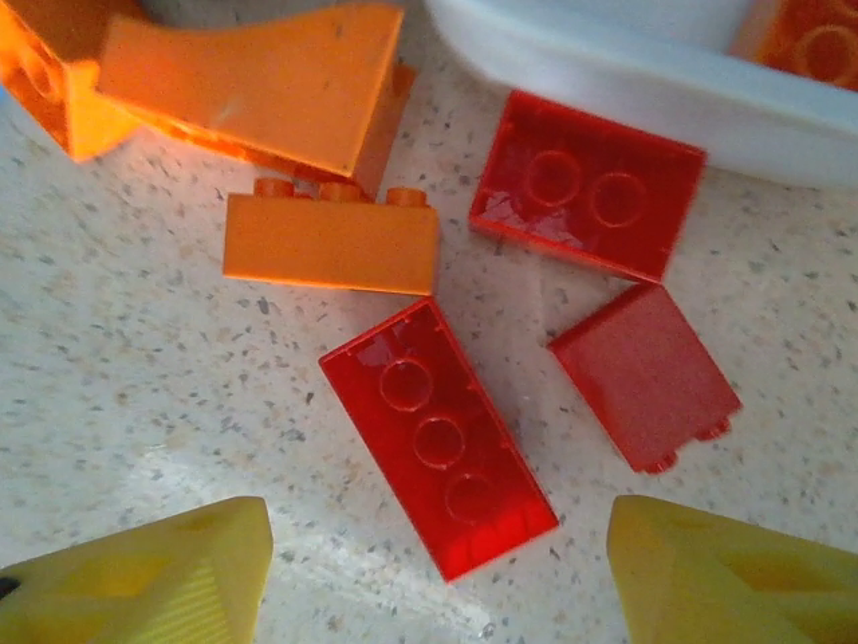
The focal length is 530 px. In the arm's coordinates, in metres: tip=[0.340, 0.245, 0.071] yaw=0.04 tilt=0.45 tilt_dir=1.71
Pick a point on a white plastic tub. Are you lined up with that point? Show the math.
White plastic tub: pixel (645, 63)
Where the gripper would land: (445, 469)
Error right in the picture ≈ 0.033 m
Error up in the picture ≈ 0.074 m
Picture right, in the arm's axes = (cos(yaw), sin(yaw)) = (cos(0.04), sin(0.04)) = (0.999, 0.040)
Picture up, in the arm's axes = (-sin(yaw), cos(yaw)) = (-0.040, 0.999)
Move = error right · picture right + error up · picture up = 0.033 · (0.999, 0.040) + 0.074 · (-0.040, 0.999) = (0.030, 0.075) m
Target = tip + move = (0.340, 0.245) + (0.030, 0.075) = (0.370, 0.320) m
Length of the move = √(0.030² + 0.075²) = 0.081 m
Lined up (within 0.02 m)? 0.081 ≥ 0.02, so no
